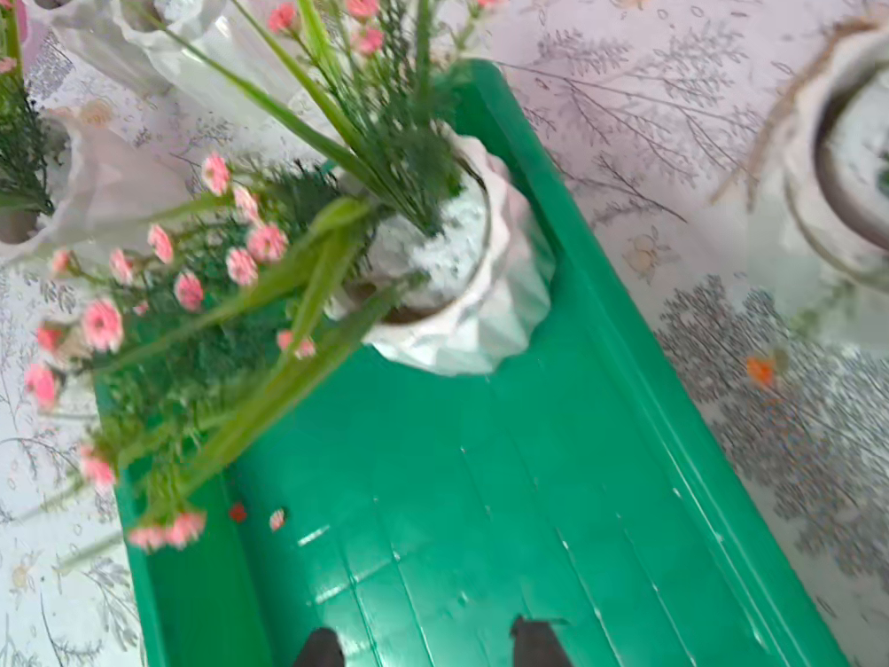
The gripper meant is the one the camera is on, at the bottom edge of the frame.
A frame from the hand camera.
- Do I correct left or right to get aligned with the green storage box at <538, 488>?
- Right
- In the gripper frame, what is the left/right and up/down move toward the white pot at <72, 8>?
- 0.214 metres to the left, then 0.087 metres up
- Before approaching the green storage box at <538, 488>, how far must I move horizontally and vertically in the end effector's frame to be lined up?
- 0.050 metres to the right, then 0.094 metres down
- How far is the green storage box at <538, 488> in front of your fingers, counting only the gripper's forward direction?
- Roughly 0.149 metres
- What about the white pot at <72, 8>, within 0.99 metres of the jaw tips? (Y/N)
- Y
